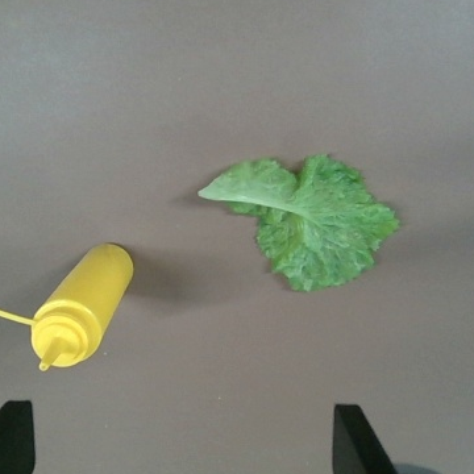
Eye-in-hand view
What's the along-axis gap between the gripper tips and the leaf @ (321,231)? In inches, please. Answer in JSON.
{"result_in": 11.2}
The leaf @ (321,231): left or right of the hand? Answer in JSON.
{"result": "right"}
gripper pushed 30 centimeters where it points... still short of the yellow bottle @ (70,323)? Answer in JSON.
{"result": false}
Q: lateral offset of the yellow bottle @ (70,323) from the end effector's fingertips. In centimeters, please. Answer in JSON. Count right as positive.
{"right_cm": -8.7}
